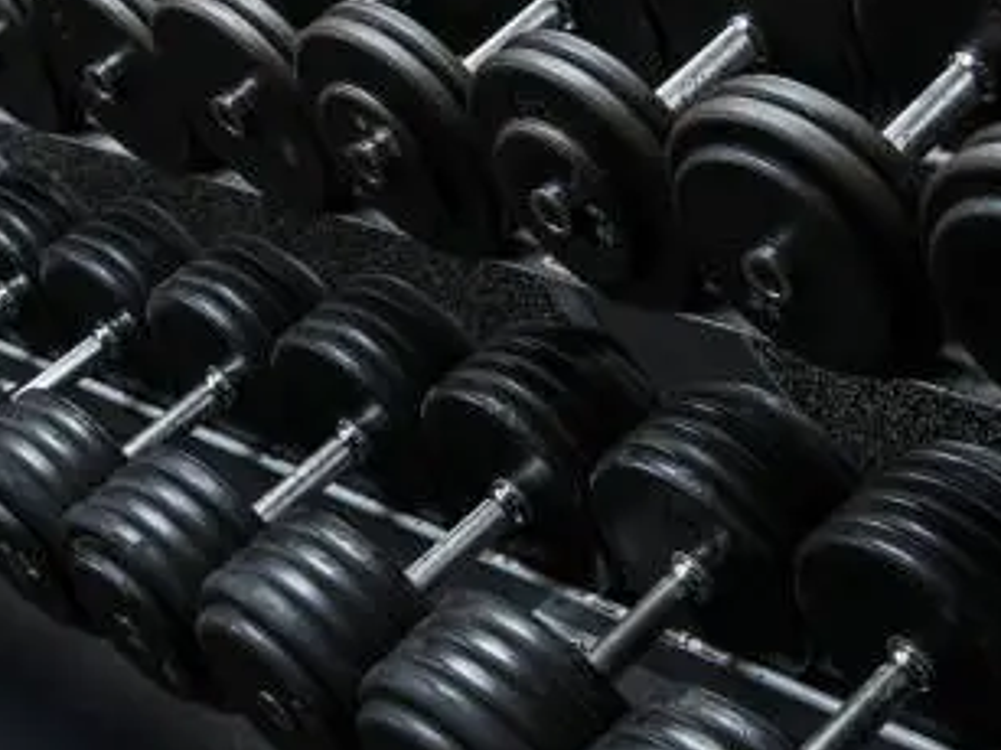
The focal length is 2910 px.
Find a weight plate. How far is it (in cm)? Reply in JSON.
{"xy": [582, 164], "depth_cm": 187.8}
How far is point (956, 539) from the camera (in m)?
1.84
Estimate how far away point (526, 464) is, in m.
2.14
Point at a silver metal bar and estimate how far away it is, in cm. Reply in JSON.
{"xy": [471, 536], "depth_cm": 215.2}
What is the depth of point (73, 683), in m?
2.57
